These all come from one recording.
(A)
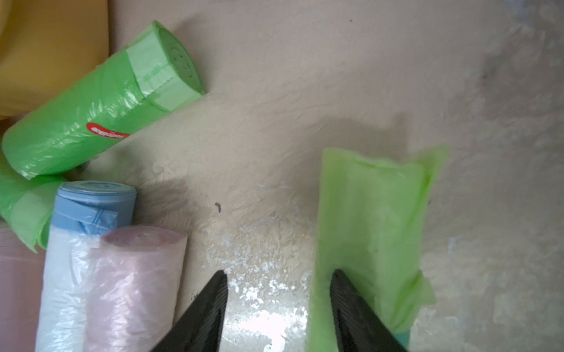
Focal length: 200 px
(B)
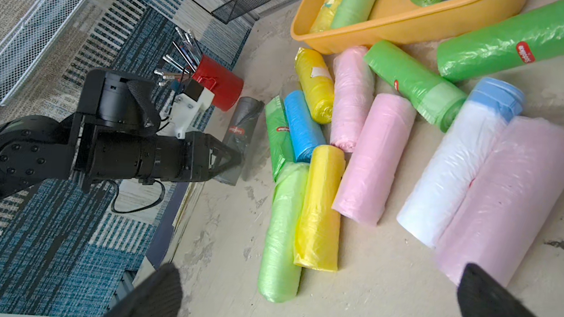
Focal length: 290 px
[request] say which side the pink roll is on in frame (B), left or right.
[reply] right
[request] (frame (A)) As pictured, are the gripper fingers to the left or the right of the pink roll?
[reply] right
